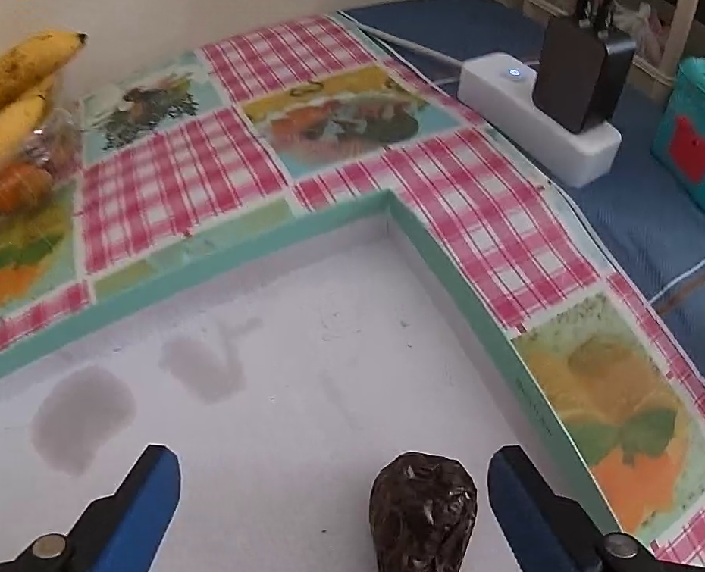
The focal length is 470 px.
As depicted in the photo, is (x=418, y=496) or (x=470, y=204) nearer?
(x=418, y=496)

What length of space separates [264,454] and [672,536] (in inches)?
7.02

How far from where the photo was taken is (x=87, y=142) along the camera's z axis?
310 mm

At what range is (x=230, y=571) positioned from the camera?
0.143m

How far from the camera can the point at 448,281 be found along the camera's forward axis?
0.620 ft

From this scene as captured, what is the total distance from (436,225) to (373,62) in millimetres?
185

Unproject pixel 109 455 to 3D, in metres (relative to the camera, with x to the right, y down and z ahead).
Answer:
(-0.104, 0.071, 0.169)

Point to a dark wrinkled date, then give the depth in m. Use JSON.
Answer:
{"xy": [422, 541], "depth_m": 0.126}

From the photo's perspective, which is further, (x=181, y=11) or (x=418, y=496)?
(x=181, y=11)

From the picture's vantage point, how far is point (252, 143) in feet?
0.904

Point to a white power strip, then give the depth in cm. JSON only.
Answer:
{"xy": [542, 119], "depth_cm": 25.1}

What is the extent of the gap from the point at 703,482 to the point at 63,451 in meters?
0.291

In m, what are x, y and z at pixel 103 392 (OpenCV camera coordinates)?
(-0.113, 0.047, 0.186)

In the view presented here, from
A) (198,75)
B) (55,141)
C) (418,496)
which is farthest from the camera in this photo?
(198,75)

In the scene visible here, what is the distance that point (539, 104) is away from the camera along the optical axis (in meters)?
0.252

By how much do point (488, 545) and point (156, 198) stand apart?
0.797 feet

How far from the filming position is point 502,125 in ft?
0.913

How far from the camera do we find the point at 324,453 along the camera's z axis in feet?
0.556

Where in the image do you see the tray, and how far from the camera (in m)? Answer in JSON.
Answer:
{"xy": [273, 414], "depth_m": 0.179}

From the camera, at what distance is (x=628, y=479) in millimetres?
157
